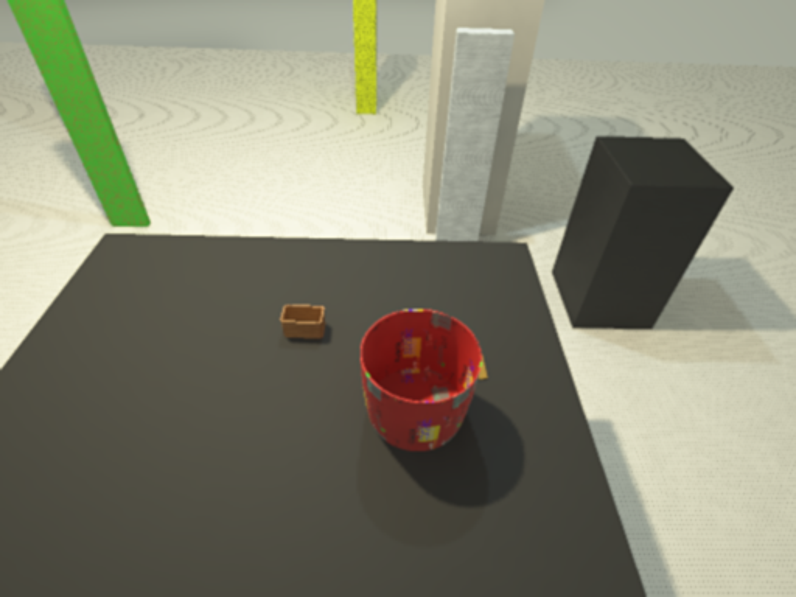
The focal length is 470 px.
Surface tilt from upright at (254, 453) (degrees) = 90
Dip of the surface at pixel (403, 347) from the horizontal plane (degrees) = 85
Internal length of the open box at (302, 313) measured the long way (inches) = 3.2
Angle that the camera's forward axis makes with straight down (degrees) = 47
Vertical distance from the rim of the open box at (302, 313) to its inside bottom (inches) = 1.8
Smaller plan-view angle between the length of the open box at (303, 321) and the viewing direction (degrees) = 90
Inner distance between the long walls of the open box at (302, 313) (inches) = 1.8
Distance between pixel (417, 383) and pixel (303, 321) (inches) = 11.7
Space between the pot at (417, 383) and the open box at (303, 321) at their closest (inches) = 6.6
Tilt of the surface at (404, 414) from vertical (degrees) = 2
